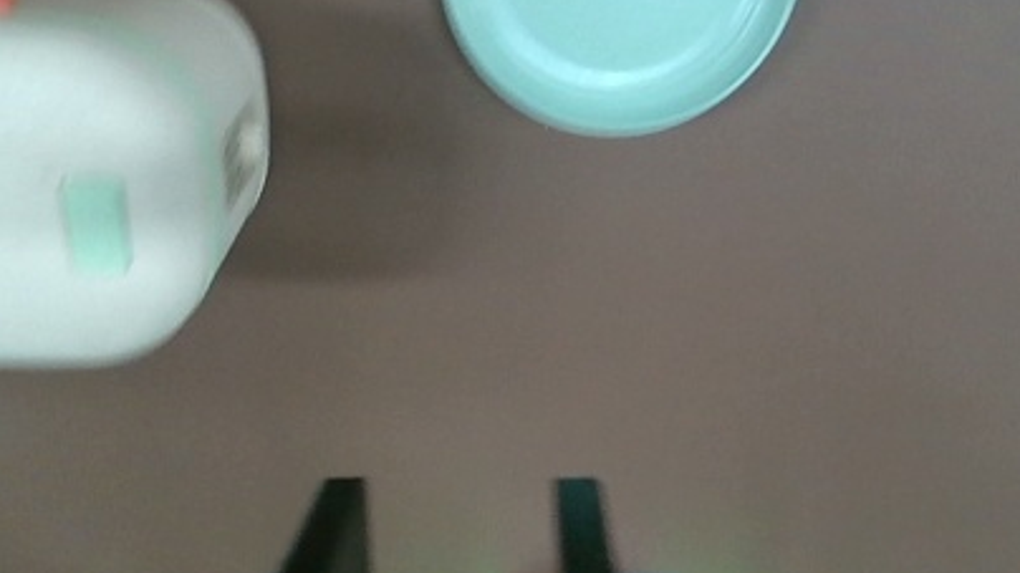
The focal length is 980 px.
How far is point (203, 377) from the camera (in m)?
0.662
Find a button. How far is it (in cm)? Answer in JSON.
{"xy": [97, 223], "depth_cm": 42.1}
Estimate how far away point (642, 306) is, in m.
0.642
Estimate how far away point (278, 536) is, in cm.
71.0
